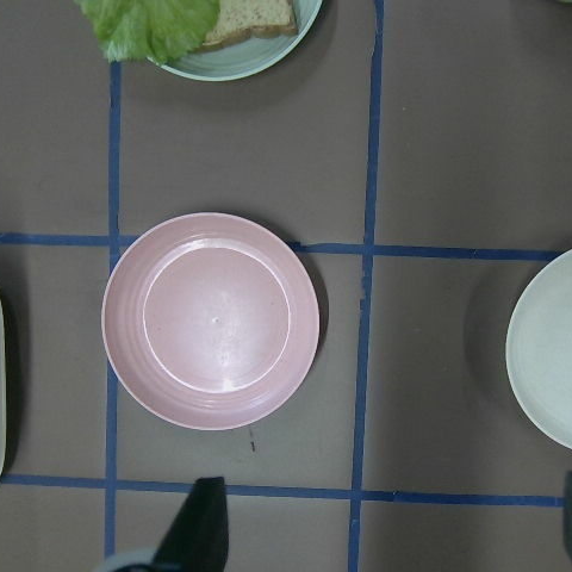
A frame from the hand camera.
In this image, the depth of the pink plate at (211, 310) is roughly 0.529 m.
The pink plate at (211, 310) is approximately 0.200 m in width.
